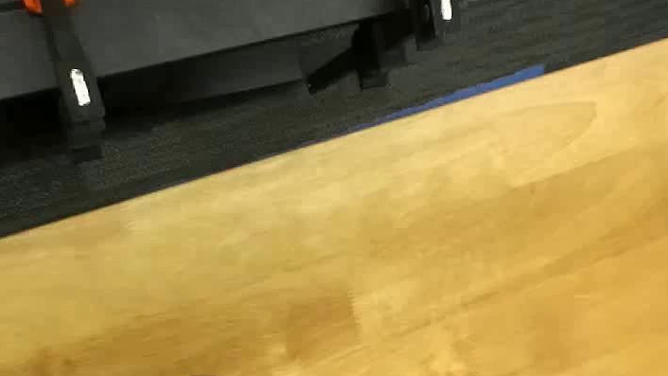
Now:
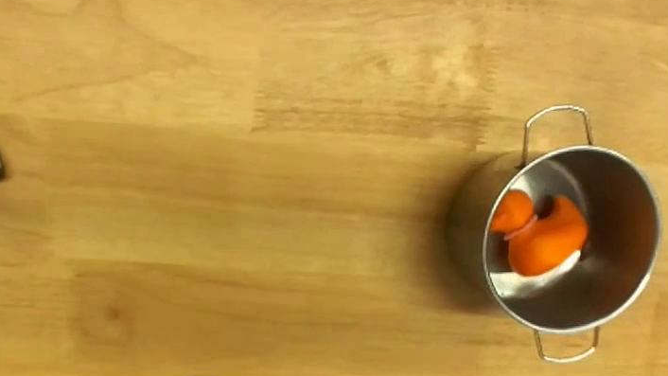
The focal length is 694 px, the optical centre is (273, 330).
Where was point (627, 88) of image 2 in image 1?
[564, 320]
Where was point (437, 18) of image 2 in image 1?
[423, 337]
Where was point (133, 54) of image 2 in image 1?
out of view
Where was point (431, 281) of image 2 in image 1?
out of view
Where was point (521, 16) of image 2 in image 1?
[477, 309]
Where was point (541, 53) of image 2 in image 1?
[499, 325]
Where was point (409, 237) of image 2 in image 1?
out of view
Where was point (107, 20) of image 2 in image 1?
out of view
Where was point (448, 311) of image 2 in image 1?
out of view
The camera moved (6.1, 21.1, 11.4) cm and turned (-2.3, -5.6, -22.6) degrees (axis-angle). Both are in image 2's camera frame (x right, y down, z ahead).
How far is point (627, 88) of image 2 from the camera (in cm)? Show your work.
Match in image 1: (564, 320)
Lens distortion: small
Without the rotation = (564, 320) rotated by (2.3, 5.6, 22.6) degrees = (631, 423)
Parallax in y = 423 − 88 = 335 px
Pixels from centre = 423 − 330 = 93 px
Depth = (focal length × move down − pixels from centre × move ahead) / parallax = (694 × 21.1 − 93 × 11.4) / 335 = (14643.4 − 1060.2) / 335 = 13583.2 / 335 = 40.5 cm
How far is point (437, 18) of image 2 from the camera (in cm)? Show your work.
Match in image 1: (423, 337)
Lens distortion: small
Without the rotation = (423, 337) rotated by (2.3, 5.6, 22.6) degrees = (485, 382)
Parallax in y = 382 − 18 = 364 px
Pixels from centre = 382 − 330 = 52 px
Depth = (focal length × move down − pixels from centre × move ahead) / parallax = (694 × 21.1 − 52 × 11.4) / 364 = (14643.4 − 592.8) / 364 = 14050.6 / 364 = 38.6 cm
